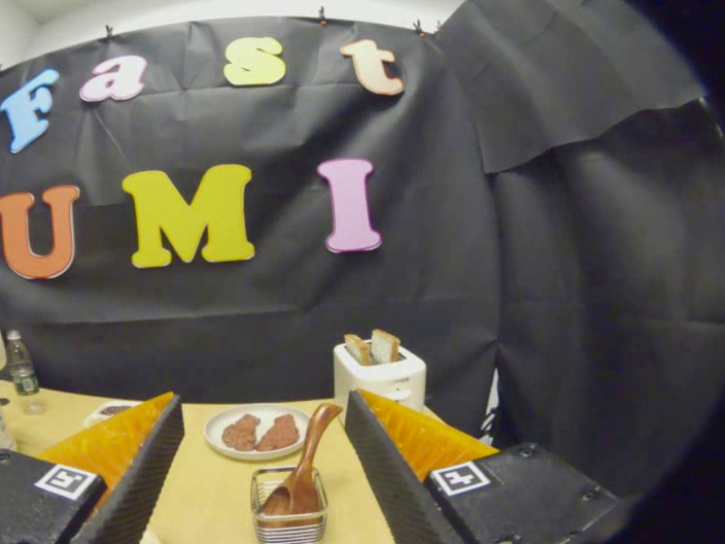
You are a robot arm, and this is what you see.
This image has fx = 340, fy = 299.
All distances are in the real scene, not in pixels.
The distance separating the spot at pixel column 389, row 74 and the spot at pixel column 246, row 145 is roughly 24.1 inches.
The distance separating the spot at pixel column 123, row 377 and the spot at pixel column 192, row 87 is roughly 40.7 inches.
The distance separating the spot at pixel column 493, row 251 and the spot at pixel column 492, row 283 is roughly 4.4 inches.
Comparing the spot at pixel column 123, row 377 and the spot at pixel column 492, row 283, the more distant object is the spot at pixel column 492, row 283.
From where the picture was taken, the spot at pixel column 197, row 109 is about 30.7 inches away.
